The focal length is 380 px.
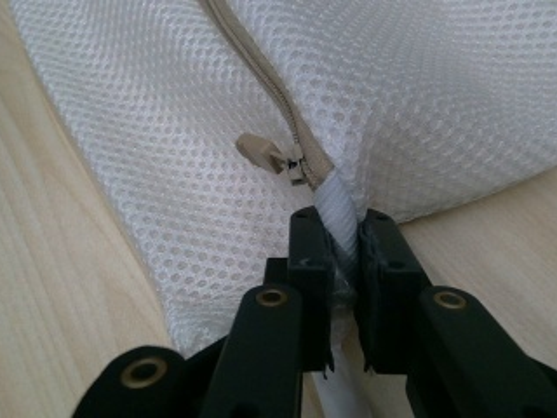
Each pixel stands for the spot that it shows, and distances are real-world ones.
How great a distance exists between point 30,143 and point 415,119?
136 mm

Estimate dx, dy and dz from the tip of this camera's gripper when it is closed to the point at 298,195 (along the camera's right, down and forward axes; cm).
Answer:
(-1.0, -1.0, -1.3)

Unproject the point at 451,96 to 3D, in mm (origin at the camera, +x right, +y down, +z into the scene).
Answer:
(49, -32, 104)

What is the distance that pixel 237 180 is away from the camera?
0.10m

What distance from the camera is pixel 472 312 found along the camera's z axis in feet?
0.20

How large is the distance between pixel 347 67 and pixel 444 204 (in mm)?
52

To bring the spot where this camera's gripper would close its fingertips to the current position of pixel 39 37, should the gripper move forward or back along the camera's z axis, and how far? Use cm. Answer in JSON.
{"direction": "forward", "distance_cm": 4.7}

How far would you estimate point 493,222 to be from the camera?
113 mm

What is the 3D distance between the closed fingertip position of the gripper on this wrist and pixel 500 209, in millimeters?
54

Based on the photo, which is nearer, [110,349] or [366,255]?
[366,255]

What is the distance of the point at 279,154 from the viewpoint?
9.6 cm

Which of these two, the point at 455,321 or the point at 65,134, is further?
the point at 65,134

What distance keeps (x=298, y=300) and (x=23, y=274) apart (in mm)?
104

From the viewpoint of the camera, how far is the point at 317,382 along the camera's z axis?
8.5 cm

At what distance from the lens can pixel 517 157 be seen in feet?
0.32

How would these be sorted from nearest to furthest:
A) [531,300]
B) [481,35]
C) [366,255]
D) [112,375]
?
[112,375]
[366,255]
[531,300]
[481,35]

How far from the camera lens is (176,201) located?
0.10 metres

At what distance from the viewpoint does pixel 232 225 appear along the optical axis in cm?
9.9

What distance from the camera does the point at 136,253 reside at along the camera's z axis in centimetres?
11.7

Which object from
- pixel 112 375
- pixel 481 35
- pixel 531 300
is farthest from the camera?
pixel 481 35

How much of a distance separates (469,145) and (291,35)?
0.06m

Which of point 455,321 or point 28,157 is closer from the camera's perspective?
point 455,321

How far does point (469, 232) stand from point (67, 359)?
0.13 m

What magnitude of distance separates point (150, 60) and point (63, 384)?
0.11m

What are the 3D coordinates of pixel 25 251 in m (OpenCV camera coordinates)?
(-0.083, 0.014, 0.129)

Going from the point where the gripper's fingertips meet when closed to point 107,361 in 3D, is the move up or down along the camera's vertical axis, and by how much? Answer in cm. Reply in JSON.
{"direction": "down", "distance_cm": 3.8}

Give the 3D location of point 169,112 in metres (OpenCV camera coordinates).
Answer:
(-0.035, -0.031, 0.124)
